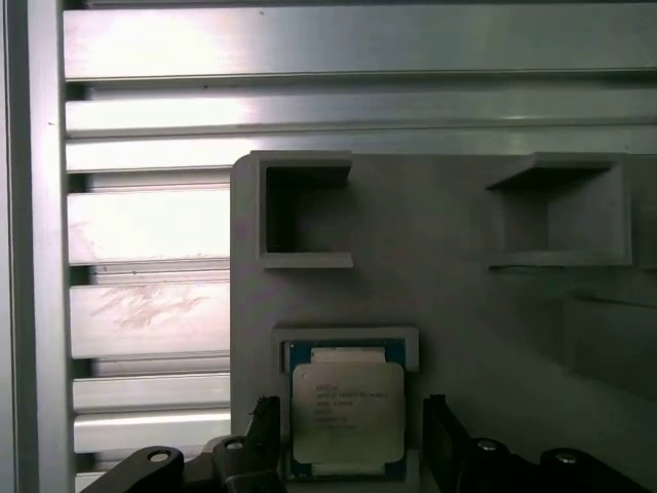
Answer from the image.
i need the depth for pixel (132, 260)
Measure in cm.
17.6 centimetres
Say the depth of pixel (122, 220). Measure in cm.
17.6 centimetres
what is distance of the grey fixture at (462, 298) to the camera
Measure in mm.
173 millimetres
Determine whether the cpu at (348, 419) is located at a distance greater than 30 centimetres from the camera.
No
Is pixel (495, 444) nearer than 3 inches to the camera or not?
No
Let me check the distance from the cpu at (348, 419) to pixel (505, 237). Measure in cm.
9.9 centimetres
